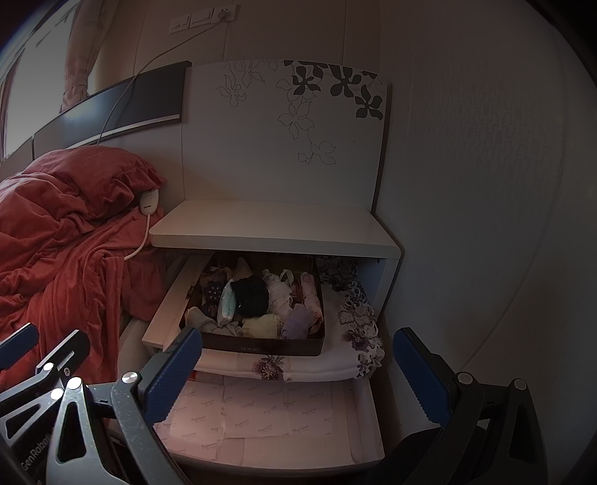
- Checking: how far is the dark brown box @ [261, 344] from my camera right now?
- 39.6 cm
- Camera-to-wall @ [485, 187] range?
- 23.1 cm
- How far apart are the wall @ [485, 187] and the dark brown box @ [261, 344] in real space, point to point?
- 44.1 cm
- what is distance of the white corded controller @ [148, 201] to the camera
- 52.8 cm
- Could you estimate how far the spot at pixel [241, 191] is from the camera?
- 62.7 cm
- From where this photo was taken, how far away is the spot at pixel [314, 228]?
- 48.7 cm
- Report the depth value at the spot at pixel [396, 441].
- 33.8 cm
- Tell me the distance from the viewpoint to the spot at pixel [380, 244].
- 44.9 cm
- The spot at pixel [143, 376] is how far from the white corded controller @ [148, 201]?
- 60.5 cm
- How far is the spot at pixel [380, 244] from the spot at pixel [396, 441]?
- 43.0 cm
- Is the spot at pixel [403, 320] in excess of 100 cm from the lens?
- no
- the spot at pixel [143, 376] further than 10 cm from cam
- no
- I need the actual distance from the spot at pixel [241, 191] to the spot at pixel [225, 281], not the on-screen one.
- 27.3 cm
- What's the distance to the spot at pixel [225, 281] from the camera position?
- 48.4 cm
